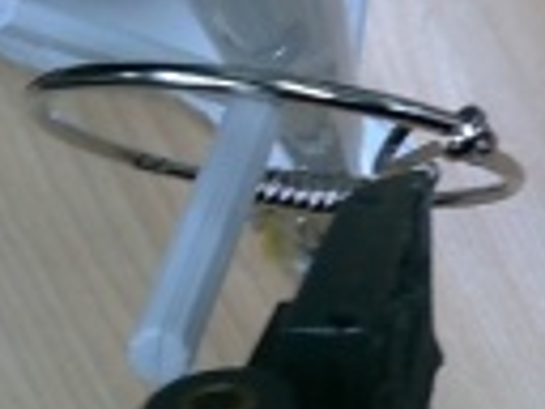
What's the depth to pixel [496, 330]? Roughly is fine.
31 centimeters
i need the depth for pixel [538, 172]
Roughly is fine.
32 centimeters
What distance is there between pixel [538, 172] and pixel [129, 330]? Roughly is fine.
15 centimeters
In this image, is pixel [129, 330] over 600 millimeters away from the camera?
no
